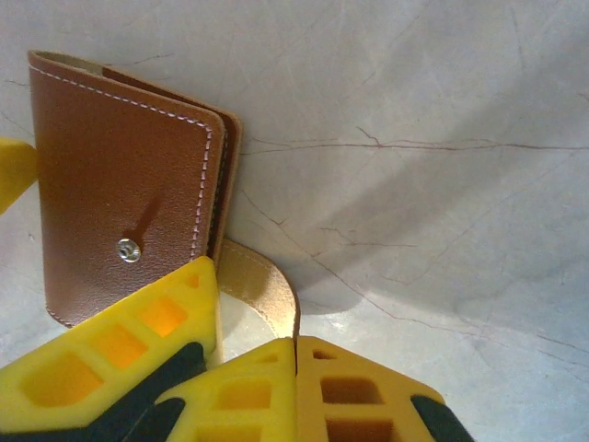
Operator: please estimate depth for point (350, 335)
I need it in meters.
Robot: 0.117 m
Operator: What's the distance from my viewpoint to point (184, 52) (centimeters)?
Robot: 11.0 cm
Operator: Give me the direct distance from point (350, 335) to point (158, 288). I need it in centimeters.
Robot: 6.2 cm
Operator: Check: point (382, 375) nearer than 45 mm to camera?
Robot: no
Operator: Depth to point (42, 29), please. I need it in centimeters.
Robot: 13.1 cm
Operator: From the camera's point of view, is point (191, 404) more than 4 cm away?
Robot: yes
